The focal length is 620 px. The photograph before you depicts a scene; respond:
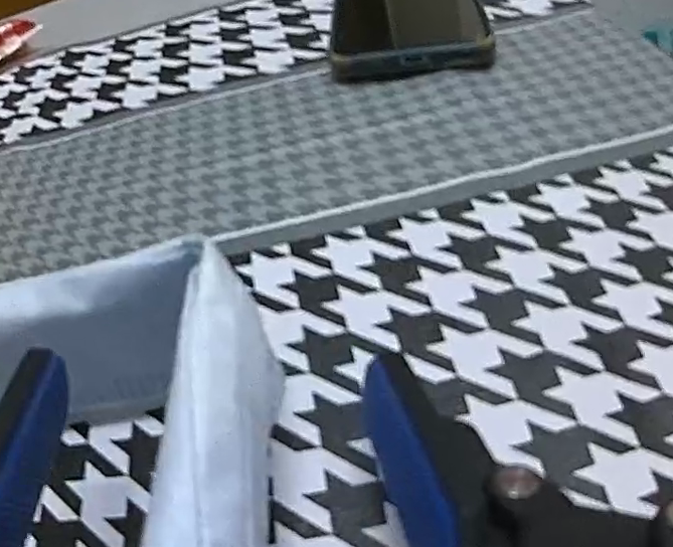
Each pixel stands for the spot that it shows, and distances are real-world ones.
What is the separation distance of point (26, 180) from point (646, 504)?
271 mm

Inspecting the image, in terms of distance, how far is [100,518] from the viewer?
136 millimetres

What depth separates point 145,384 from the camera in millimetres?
148

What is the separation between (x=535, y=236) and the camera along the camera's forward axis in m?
0.182

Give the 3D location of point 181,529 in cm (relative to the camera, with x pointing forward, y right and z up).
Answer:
(9.2, -2.3, -4.2)

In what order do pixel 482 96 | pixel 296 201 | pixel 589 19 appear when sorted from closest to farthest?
pixel 296 201 → pixel 482 96 → pixel 589 19

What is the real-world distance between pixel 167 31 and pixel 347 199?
22.4 cm

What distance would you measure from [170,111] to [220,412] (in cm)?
20.9

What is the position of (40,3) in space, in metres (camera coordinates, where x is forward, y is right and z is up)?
(1.974, -1.097, 1.021)

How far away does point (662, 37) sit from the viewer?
1.359 metres

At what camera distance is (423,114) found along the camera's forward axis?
23.9cm

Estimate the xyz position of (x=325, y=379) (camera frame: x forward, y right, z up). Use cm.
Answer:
(15.9, -0.2, -2.8)

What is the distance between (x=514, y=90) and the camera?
0.241 meters

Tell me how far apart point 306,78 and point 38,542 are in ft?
0.736

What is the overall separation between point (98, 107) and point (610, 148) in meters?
0.246

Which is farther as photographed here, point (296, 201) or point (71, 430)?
point (296, 201)

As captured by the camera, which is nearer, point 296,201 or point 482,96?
point 296,201

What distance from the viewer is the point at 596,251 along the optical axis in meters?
0.173

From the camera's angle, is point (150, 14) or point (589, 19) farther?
point (150, 14)

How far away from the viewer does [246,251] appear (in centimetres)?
19.9

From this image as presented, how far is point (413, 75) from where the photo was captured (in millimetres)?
261

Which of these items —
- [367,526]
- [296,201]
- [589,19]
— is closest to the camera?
[367,526]

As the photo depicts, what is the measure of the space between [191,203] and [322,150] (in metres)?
0.054
